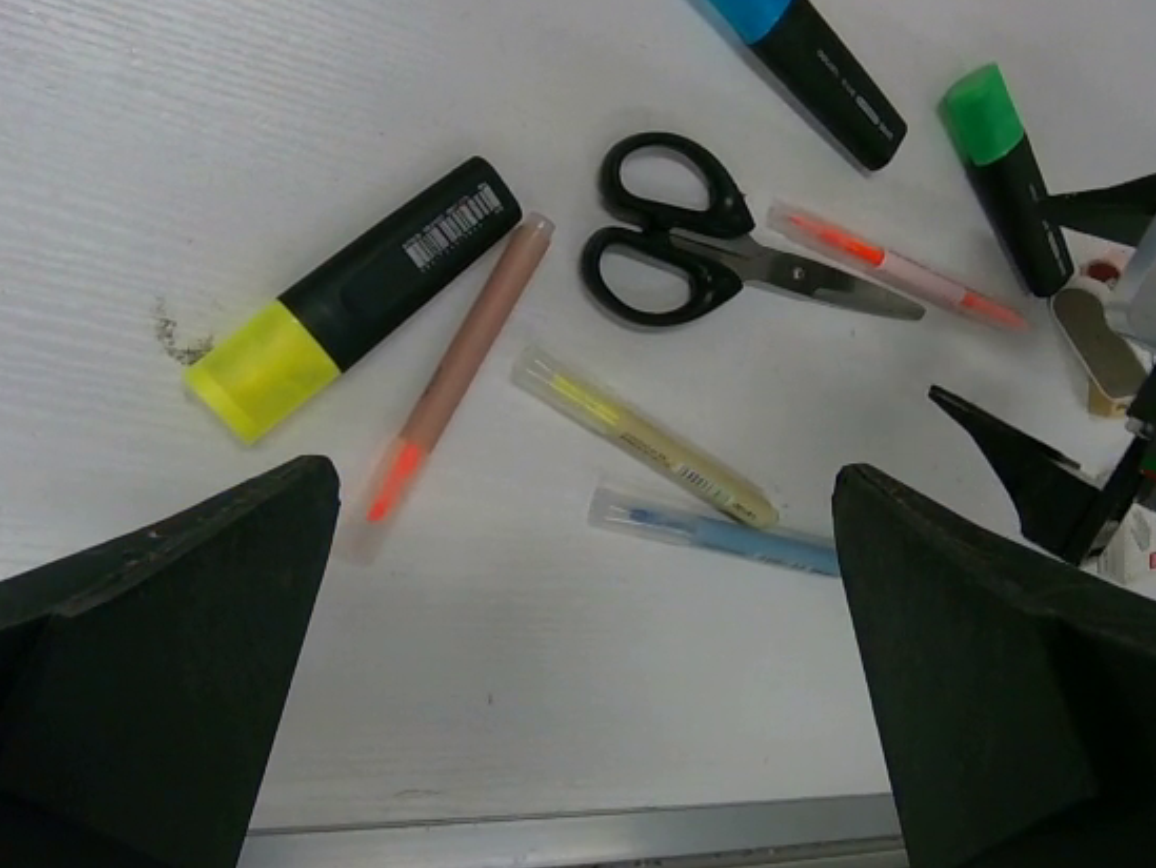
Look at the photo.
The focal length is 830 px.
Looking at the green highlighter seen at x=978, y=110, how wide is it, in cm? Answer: I'd put it at 2.5 cm.
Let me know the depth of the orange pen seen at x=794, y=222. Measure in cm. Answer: The camera is 30.5 cm from the orange pen seen at x=794, y=222.
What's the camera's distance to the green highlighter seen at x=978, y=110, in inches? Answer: Close to 12.9 in.
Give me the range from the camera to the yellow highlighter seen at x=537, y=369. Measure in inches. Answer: Maybe 10.5 in.
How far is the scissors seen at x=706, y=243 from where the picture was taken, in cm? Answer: 28.9 cm from the camera.
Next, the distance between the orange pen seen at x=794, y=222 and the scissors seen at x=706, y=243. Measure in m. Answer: Around 0.040 m.
